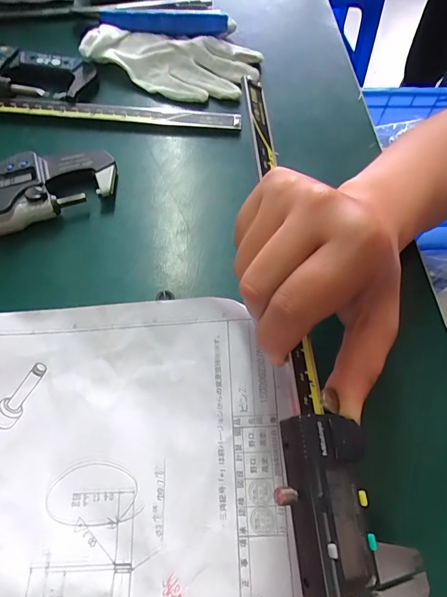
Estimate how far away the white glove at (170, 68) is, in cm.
33.7
